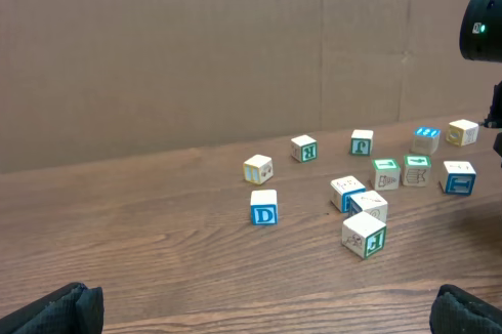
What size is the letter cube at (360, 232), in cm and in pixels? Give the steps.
True size ≈ 4.7 cm
Opposite edges: (343, 222), (384, 246)
Apparent size = √((384 − 343)² + (246 − 222)²) = 48 px
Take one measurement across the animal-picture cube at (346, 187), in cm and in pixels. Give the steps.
True size ≈ 3.8 cm
Opposite edges: (334, 203), (354, 178)
Apparent size = √((354 − 334)² + (203 − 178)²) = 32 px
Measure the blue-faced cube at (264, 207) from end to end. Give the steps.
True size ≈ 4.0 cm
Opposite edges: (264, 191), (264, 224)
Apparent size = 224 − 191 = 33 px
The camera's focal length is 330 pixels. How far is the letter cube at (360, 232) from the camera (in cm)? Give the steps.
Distance from the camera = focal length × true size ÷ apparent size = 330 × 4.7 ÷ 48 = 32.3 cm
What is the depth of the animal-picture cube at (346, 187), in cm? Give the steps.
Distance from the camera = focal length × true size ÷ apparent size = 330 × 3.8 ÷ 32 = 39.2 cm
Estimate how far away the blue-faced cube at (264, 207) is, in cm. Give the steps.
Distance from the camera = focal length × true size ÷ apparent size = 330 × 4.0 ÷ 33 = 40.0 cm
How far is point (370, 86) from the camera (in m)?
0.59
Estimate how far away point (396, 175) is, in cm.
42.2
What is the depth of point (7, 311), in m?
0.32
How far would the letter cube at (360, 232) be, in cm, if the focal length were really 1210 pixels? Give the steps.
Distance from the camera = focal length × true size ÷ apparent size = 1210 × 4.7 ÷ 48 = 118.5 cm
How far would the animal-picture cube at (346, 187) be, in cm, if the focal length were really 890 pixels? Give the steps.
Distance from the camera = focal length × true size ÷ apparent size = 890 × 3.8 ÷ 32 = 105.7 cm
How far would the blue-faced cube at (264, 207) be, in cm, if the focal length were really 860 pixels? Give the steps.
Distance from the camera = focal length × true size ÷ apparent size = 860 × 4.0 ÷ 33 = 104.2 cm
